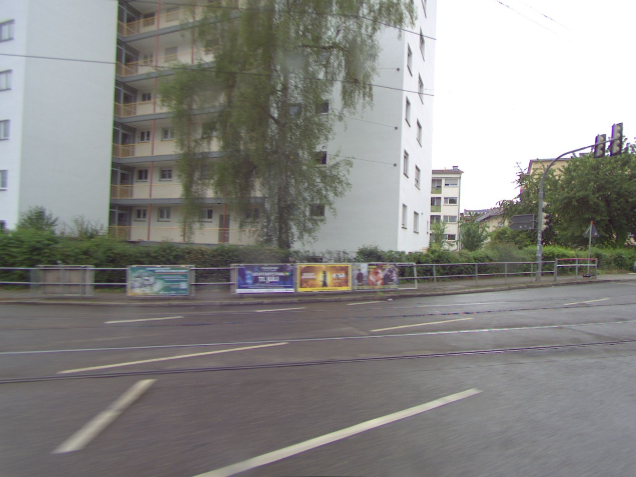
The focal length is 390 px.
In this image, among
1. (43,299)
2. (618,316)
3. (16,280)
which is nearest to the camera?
(618,316)

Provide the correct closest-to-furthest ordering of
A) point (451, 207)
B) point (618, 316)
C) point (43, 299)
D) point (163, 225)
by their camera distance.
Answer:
point (618, 316) → point (43, 299) → point (163, 225) → point (451, 207)

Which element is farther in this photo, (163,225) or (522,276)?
(163,225)

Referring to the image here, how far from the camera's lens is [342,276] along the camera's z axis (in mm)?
13177

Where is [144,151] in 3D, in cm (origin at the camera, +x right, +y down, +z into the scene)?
(-1172, -567, 2678)

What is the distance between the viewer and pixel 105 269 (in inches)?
562

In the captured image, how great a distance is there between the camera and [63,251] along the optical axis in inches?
585

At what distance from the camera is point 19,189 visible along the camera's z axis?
22.0 metres

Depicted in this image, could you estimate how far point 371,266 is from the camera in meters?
13.6

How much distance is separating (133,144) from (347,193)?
17.8 metres

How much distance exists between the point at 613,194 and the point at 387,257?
24679 millimetres

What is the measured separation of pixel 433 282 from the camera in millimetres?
14613

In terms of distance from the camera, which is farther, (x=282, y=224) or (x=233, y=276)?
(x=282, y=224)

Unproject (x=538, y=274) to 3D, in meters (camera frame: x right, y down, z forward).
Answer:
(11.15, 1.73, 19.59)

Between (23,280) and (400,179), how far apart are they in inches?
679

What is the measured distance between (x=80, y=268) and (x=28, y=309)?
322 cm

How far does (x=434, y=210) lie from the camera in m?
61.3

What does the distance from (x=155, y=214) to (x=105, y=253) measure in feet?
47.8

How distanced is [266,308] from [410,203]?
45.7 feet

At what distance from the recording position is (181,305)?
479 inches

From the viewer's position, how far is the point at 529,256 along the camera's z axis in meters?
21.6

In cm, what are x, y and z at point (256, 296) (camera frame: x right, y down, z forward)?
(-188, 171, 1194)

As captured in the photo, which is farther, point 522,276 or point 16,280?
point 522,276
